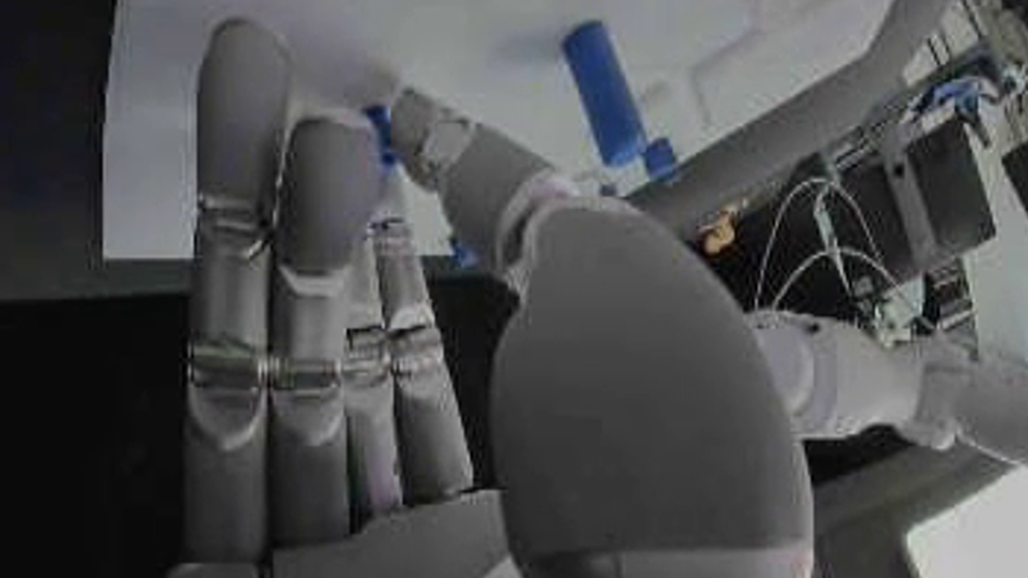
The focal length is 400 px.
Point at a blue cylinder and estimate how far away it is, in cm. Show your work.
Location: (615, 121)
Endpoints: (581, 28), (629, 161)
Size in pixels = sqrt((629 - 581)^2 + (161 - 28)^2) = 141 px
True size: about 3.9 cm
Depth = focal length * true size / size in pixels = 400 * 3.9 / 141 = 11.1 cm
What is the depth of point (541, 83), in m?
0.156
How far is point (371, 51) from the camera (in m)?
0.110
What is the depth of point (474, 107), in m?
0.154
